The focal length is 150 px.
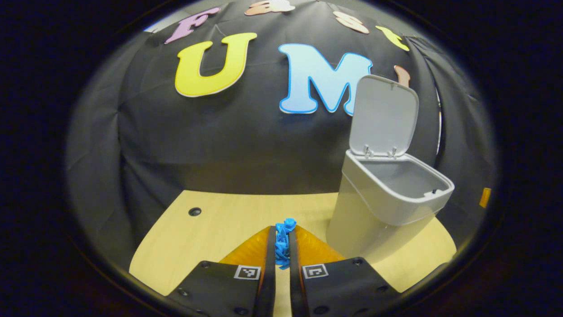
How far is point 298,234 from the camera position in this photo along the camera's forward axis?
0.109 meters

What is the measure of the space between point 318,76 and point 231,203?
65.7 cm

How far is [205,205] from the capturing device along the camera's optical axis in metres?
0.520

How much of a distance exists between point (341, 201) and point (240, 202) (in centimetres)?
41.3

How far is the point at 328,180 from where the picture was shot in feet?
2.036

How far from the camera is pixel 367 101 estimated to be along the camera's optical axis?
25.4cm

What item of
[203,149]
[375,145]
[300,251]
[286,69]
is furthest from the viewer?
[203,149]

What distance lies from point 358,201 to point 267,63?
55.6 cm

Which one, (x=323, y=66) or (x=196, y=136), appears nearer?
(x=323, y=66)

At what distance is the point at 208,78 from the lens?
0.411m

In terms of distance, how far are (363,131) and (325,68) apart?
33.6 centimetres

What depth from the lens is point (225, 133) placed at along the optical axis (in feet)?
1.653

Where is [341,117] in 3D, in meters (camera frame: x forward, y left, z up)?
(0.503, -0.233, 0.180)

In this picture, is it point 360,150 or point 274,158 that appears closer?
point 360,150

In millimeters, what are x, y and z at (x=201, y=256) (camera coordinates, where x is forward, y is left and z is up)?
(278, 234, -323)

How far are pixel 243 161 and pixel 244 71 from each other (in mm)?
398

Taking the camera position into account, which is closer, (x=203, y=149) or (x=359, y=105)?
(x=359, y=105)

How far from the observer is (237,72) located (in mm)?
418

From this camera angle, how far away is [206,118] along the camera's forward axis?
1.554ft

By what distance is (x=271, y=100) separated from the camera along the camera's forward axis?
0.475 metres

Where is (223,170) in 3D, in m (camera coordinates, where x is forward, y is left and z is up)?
(0.560, 0.238, -0.053)

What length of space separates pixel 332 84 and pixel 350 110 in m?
0.130

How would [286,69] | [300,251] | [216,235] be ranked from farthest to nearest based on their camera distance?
1. [286,69]
2. [216,235]
3. [300,251]
